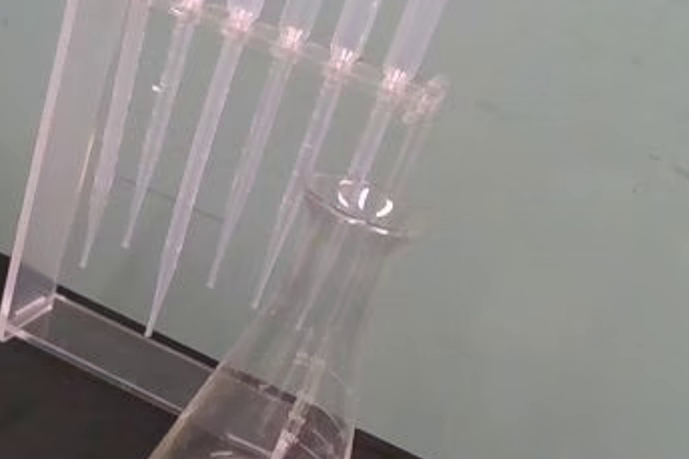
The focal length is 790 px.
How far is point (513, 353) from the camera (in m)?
0.644
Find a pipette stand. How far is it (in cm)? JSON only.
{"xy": [81, 313], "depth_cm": 42.7}
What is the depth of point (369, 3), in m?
0.309
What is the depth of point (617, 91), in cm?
55.6
